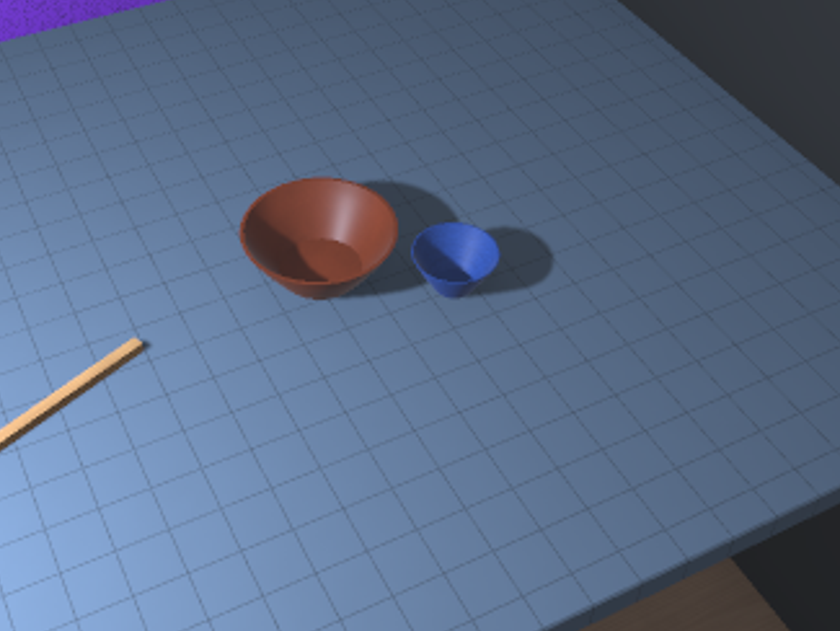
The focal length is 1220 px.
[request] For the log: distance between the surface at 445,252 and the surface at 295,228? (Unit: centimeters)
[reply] 14.9
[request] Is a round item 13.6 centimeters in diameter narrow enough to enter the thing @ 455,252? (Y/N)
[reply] N
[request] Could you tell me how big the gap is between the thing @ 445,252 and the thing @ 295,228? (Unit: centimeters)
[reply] 1.7
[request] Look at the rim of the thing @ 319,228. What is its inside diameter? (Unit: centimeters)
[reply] 14.1
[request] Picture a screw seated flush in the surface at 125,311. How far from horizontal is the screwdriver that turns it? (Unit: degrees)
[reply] 90
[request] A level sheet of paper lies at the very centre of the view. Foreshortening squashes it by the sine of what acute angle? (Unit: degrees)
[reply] 47
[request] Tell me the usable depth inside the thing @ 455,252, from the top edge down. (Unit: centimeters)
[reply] 4.0
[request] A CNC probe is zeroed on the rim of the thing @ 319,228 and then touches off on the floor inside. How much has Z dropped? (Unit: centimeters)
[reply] 5.0
